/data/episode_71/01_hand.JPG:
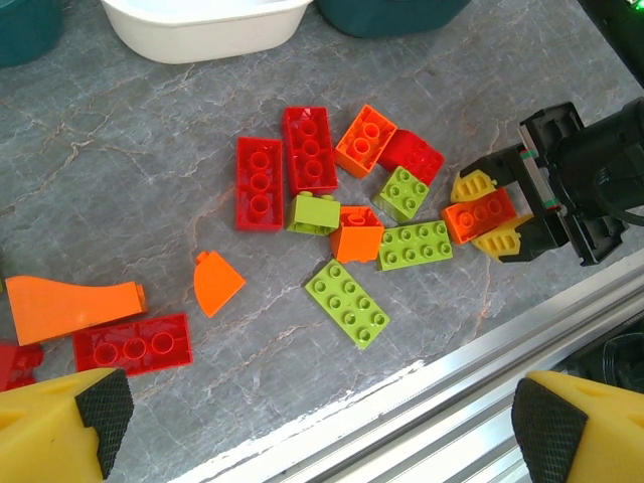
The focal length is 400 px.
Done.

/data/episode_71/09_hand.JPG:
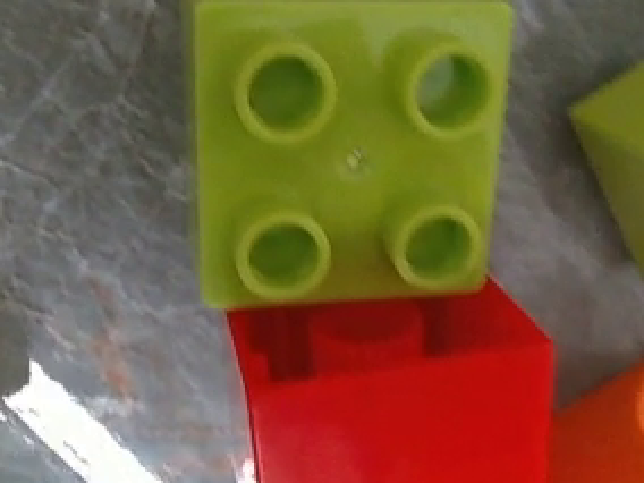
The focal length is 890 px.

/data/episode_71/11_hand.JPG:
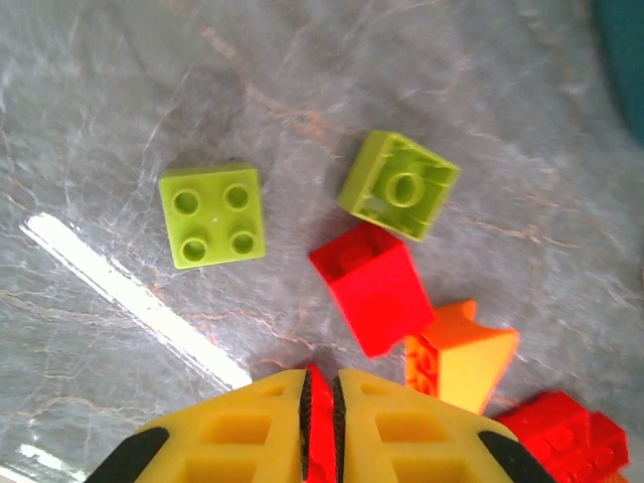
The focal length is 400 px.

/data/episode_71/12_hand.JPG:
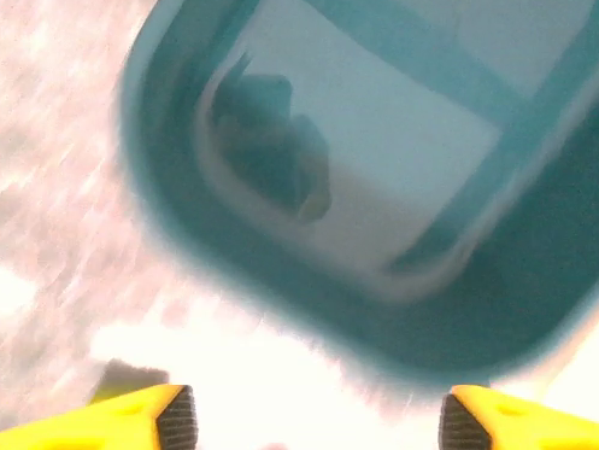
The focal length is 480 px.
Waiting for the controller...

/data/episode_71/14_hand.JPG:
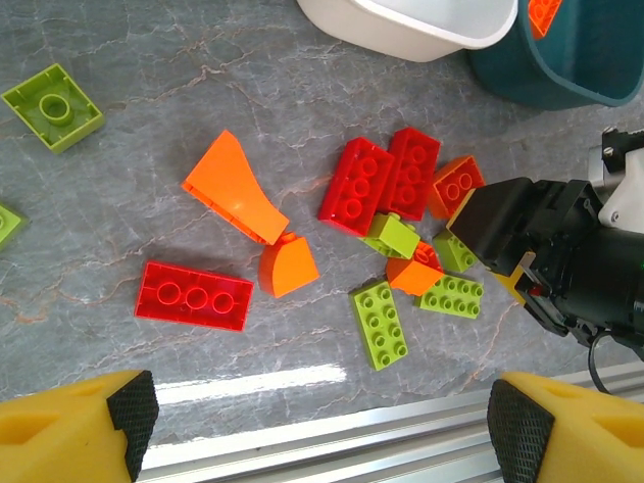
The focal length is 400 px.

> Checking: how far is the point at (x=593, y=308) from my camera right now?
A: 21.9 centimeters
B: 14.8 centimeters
A
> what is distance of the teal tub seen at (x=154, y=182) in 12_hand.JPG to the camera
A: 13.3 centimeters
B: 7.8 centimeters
A
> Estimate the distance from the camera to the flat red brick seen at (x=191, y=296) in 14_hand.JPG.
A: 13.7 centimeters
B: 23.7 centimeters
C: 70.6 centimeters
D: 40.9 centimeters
B
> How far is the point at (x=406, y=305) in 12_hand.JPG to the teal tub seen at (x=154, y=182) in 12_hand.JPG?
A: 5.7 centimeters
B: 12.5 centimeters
B
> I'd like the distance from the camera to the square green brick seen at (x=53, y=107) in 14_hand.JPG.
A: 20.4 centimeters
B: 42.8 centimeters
A
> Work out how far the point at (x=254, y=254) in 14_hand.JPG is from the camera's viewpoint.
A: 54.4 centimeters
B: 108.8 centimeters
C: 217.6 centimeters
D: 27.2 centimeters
D
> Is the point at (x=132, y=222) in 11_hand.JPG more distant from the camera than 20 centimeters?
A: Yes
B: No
B
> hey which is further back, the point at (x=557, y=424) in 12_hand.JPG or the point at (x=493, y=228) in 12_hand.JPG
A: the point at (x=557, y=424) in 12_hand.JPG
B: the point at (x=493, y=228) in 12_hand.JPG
B
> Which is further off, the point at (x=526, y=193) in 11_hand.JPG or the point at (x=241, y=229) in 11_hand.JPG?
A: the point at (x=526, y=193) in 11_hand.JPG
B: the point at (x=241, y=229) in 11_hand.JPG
A
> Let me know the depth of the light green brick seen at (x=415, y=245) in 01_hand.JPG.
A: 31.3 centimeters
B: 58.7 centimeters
A
